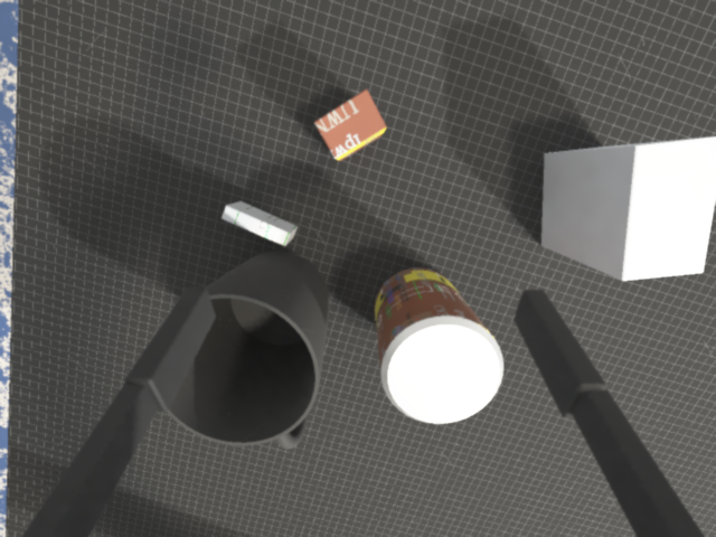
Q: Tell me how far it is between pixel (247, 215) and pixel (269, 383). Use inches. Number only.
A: 5.1
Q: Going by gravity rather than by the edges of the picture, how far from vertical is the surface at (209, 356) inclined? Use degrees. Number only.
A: 2
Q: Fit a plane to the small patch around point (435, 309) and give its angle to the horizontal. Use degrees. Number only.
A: 90
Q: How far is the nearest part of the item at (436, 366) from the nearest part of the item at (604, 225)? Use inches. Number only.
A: 3.2
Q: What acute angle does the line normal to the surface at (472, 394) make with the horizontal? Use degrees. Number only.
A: 90
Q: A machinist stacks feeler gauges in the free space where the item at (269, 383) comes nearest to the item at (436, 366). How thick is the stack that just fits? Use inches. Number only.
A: 1.4
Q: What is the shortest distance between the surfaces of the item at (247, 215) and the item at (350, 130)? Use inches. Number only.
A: 2.5
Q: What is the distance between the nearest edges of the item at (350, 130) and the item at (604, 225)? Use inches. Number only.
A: 5.1
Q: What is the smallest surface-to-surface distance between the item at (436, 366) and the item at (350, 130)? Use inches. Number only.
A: 4.1
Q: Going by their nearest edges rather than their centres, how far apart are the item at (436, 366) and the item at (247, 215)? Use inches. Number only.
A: 3.4
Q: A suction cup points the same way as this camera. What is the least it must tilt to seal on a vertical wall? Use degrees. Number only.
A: 74
